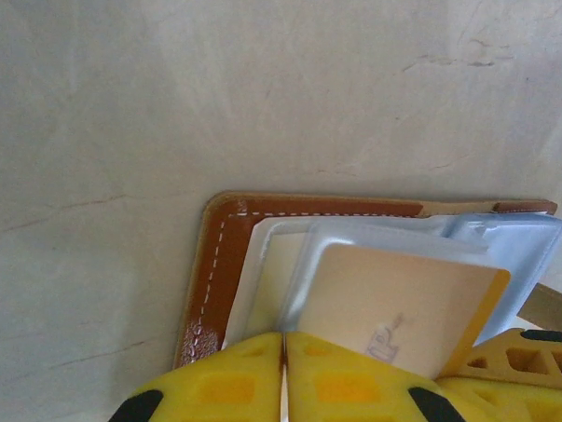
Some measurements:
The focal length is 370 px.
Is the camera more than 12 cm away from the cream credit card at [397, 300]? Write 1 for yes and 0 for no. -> 0
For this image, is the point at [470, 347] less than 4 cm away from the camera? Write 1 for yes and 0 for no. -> 0
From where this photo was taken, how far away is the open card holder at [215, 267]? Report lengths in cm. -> 7.3 cm
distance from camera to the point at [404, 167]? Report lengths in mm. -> 92 mm
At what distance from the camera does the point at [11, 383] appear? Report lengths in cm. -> 6.4 cm
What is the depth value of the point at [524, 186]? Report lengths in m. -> 0.135 m
